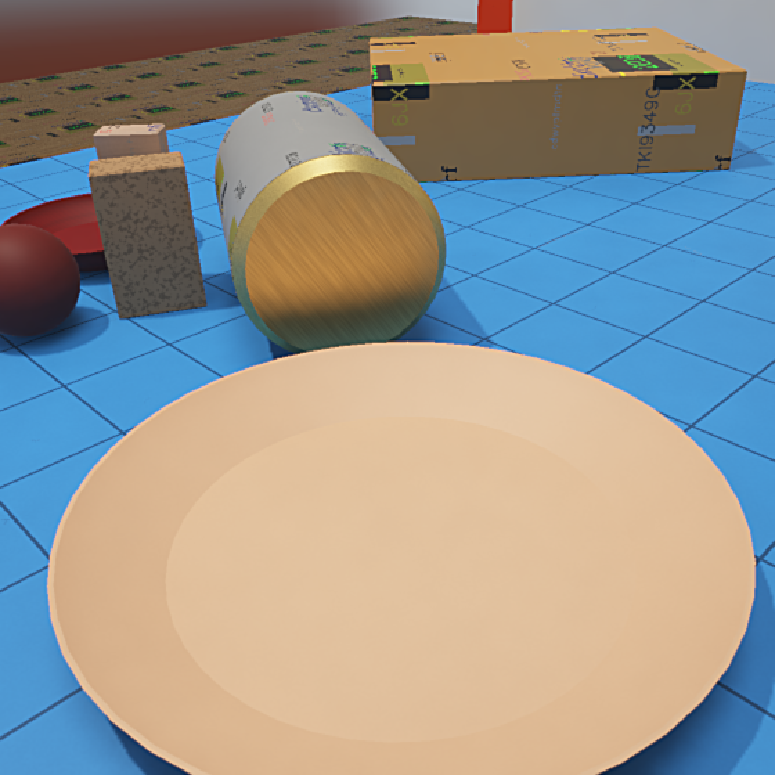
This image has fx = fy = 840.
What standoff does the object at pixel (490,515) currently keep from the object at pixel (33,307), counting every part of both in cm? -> 9
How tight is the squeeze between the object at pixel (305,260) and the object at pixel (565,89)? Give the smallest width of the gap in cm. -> 9
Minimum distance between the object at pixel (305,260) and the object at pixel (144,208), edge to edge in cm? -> 1
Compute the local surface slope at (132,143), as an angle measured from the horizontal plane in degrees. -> 90
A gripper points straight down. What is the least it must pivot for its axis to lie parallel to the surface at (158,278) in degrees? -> 0
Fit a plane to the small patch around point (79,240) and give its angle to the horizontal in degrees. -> 0
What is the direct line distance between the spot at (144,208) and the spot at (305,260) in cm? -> 8
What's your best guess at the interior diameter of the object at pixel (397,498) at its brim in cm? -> 16
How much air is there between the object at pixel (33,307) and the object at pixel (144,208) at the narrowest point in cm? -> 1
